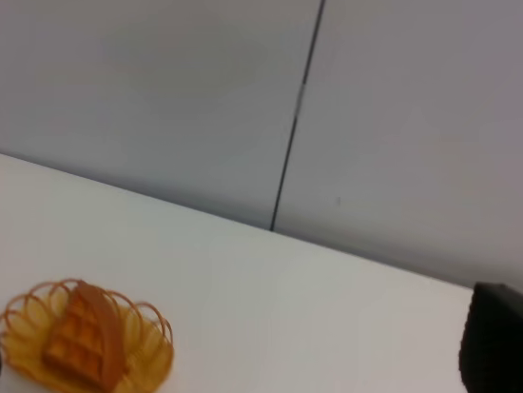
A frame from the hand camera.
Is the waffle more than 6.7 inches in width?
no
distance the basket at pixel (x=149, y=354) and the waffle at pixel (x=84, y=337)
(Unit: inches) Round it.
roughly 3 inches
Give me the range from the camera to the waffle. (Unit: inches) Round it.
roughly 22 inches
